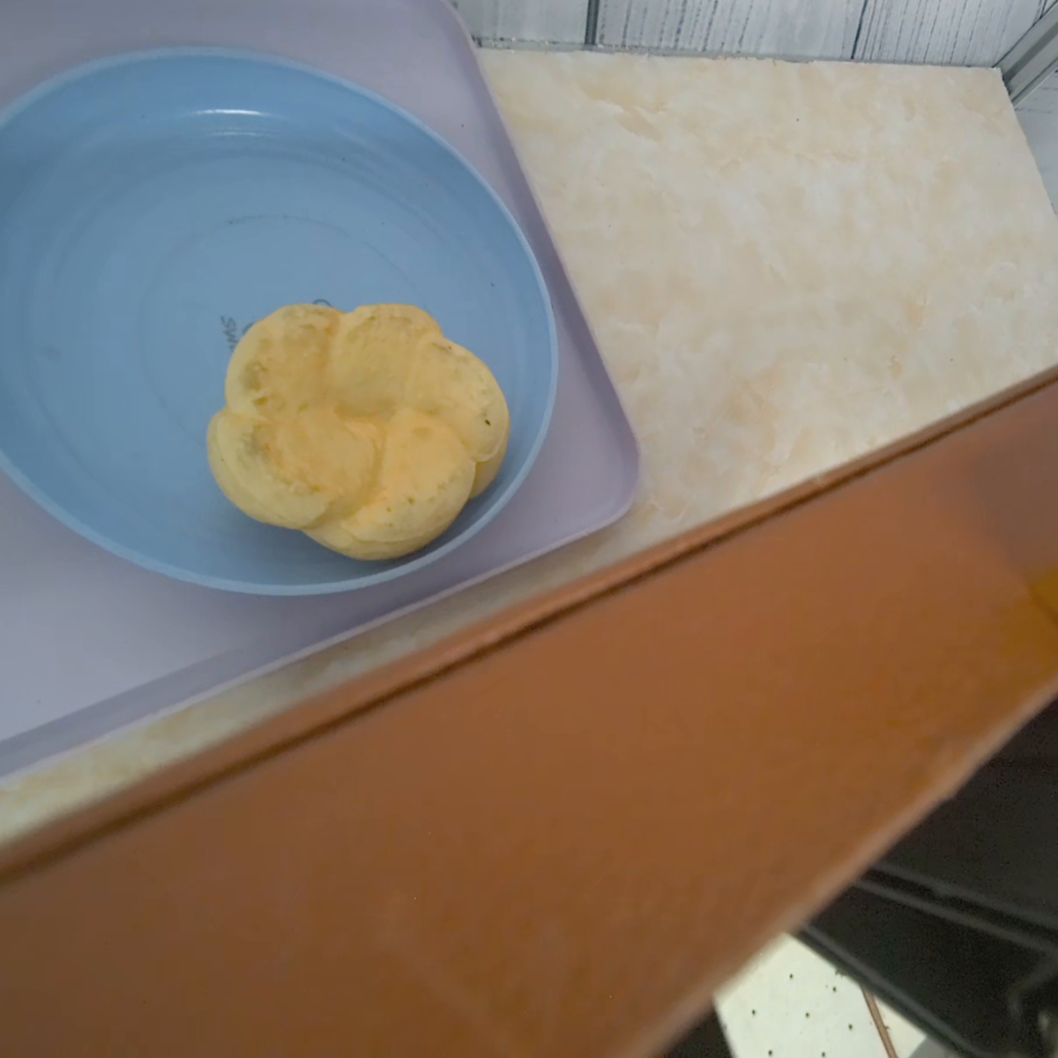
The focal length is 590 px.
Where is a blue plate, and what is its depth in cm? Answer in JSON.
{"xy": [182, 192], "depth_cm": 22.3}
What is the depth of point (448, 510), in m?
0.211
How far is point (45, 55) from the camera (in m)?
0.218
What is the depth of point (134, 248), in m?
0.214
